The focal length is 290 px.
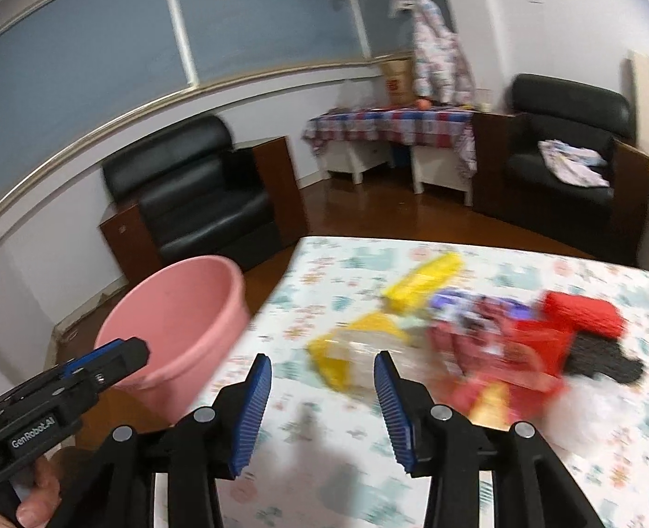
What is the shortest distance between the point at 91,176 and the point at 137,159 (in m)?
0.358

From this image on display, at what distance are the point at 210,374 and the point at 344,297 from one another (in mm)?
167

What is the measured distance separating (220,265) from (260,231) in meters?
0.969

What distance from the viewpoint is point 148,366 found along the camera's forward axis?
0.371m

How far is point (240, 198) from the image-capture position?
4.106ft

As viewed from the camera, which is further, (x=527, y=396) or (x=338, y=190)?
(x=338, y=190)

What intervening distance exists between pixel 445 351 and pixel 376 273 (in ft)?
0.553

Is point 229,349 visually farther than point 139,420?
No

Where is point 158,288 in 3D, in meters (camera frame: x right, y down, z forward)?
(-0.261, 0.035, 0.398)

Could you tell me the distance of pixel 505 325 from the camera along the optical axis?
0.177 meters

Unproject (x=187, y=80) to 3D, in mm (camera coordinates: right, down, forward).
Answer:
(-865, -1199, 1412)

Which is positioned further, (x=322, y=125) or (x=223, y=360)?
(x=322, y=125)

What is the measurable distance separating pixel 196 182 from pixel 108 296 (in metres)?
0.998

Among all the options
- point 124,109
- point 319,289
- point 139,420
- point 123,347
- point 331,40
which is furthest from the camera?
point 331,40

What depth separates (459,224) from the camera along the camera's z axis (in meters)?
1.341

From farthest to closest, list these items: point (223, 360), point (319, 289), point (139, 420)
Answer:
point (139, 420)
point (319, 289)
point (223, 360)

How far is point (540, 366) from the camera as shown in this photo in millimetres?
156

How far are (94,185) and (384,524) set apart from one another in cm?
195.5

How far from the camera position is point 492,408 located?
0.522ft

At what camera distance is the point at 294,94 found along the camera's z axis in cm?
192.0

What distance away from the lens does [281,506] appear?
0.475 feet

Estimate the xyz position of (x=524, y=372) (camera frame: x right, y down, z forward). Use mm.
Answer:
(145, 75, 159)

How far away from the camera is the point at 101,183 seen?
1.305 m
